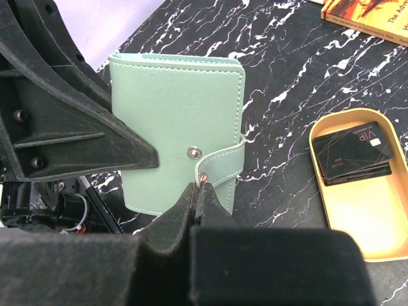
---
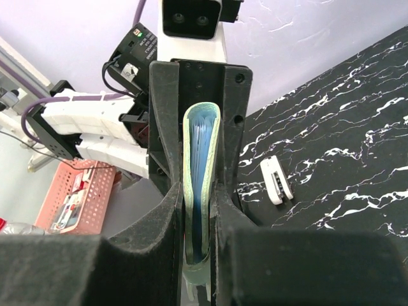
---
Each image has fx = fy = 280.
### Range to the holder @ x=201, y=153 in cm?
14.2 cm

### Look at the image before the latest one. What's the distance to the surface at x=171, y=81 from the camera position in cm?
15.1 cm

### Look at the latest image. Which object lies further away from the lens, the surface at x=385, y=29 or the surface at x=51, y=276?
the surface at x=385, y=29

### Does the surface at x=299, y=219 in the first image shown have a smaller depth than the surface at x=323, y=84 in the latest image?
yes

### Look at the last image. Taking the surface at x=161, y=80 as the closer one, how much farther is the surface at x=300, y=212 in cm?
27.1 cm

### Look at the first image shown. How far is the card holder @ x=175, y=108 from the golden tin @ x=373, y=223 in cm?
31.8 cm

